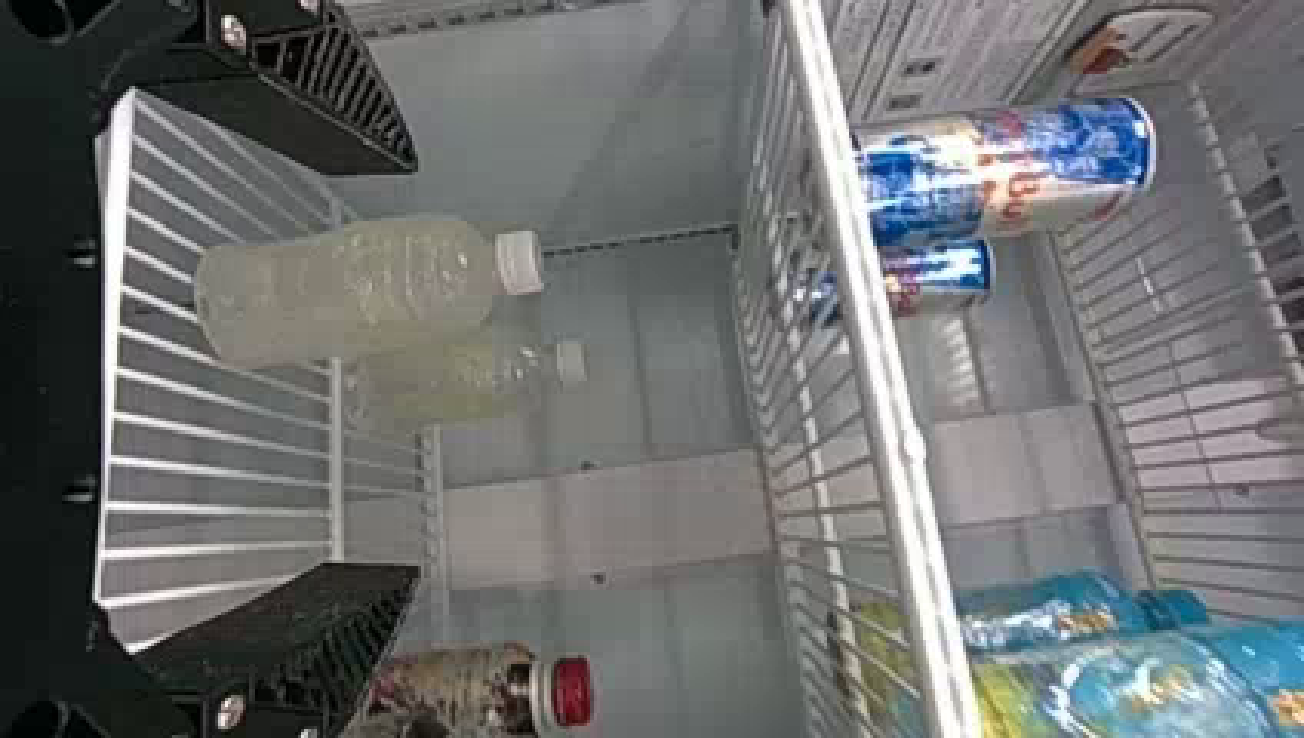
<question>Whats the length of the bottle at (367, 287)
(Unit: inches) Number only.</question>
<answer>6.1</answer>
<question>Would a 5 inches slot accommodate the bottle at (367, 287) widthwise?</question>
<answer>Yes</answer>
